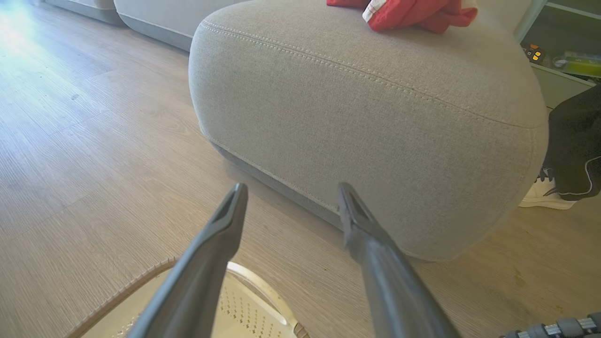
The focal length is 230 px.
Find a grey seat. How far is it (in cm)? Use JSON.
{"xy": [375, 117], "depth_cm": 27.2}
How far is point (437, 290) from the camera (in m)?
0.429
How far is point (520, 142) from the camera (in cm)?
22.9
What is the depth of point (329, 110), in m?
0.300
